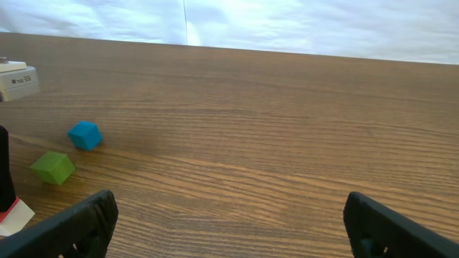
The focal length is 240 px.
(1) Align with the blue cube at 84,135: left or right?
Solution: Left, no doubt.
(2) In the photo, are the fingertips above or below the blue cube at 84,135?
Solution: In the photo, the fingertips are below the blue cube at 84,135.
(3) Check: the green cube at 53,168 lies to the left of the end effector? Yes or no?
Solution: yes
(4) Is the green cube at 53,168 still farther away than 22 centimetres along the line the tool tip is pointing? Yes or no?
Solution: no
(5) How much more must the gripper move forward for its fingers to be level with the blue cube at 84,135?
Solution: Around 188 millimetres forward.
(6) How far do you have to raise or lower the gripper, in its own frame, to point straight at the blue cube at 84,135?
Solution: Shift 75 millimetres down.
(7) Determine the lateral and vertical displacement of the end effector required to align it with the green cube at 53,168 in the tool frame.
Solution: Move 198 millimetres left and 85 millimetres down.
